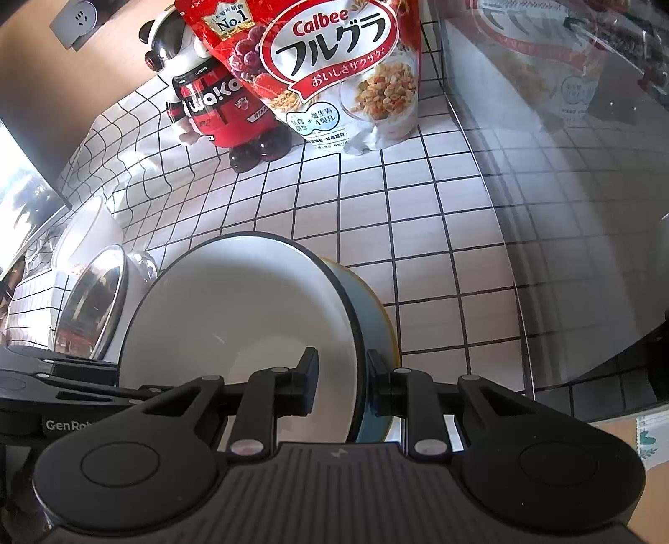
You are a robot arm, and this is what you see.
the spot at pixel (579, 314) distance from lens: 105mm.
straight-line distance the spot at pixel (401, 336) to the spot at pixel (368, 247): 85mm.
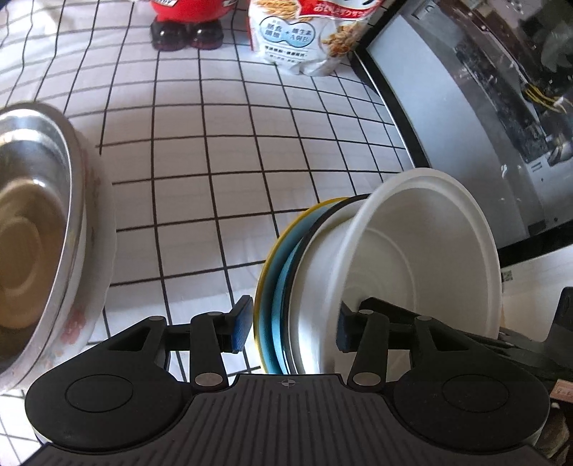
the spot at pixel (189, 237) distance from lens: 190mm.
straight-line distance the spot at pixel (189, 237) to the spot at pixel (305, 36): 242mm.
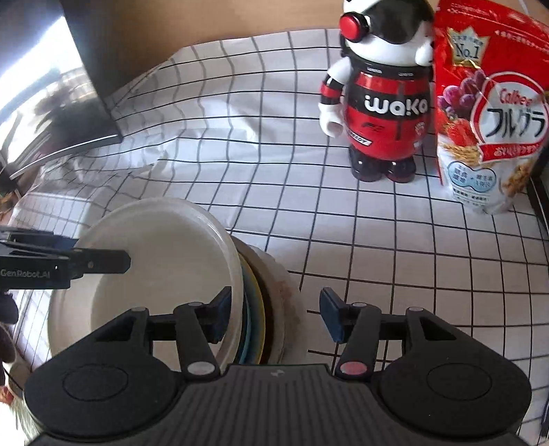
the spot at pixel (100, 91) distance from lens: 283mm.
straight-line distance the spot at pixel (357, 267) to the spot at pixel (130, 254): 216mm.
